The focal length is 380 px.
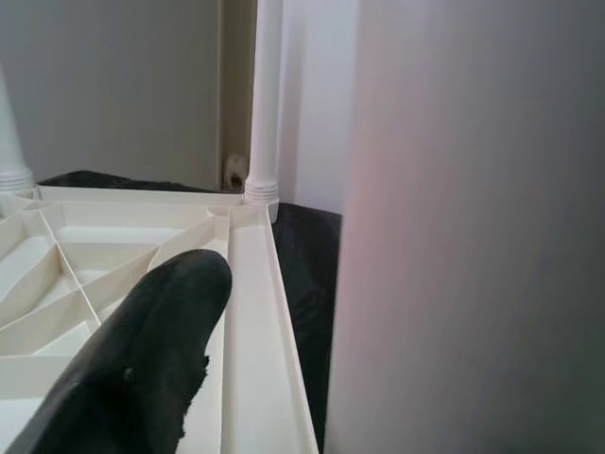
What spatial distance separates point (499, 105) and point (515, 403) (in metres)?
0.05

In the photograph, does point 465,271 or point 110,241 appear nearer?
point 465,271

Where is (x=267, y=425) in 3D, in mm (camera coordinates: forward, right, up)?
(230, -20, -122)

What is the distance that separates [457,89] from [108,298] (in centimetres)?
35.4

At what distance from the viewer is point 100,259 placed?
15.62 inches

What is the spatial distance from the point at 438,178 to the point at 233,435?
0.21 metres

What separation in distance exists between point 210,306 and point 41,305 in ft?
1.05

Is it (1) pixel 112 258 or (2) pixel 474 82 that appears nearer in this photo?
(2) pixel 474 82

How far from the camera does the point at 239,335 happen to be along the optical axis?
12.10 inches

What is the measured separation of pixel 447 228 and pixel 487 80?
2.7 centimetres

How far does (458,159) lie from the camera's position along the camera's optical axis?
0.07 m

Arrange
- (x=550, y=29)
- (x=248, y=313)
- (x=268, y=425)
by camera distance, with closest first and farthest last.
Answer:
(x=550, y=29)
(x=268, y=425)
(x=248, y=313)

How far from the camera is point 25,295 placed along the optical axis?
12.92 inches

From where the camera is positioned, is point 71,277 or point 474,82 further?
point 71,277

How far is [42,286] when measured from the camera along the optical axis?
0.35 meters

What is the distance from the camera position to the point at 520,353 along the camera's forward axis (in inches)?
2.44

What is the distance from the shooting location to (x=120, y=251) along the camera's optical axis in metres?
0.41

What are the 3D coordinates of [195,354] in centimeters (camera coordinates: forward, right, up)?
(7.5, -2.1, -2.6)

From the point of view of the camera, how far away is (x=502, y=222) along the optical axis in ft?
0.28

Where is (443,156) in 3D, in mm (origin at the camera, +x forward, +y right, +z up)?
(71, 27, 13)

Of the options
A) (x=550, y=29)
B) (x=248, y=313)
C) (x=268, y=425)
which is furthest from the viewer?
(x=248, y=313)

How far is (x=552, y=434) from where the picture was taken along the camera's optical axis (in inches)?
2.42

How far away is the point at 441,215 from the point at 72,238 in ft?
1.43
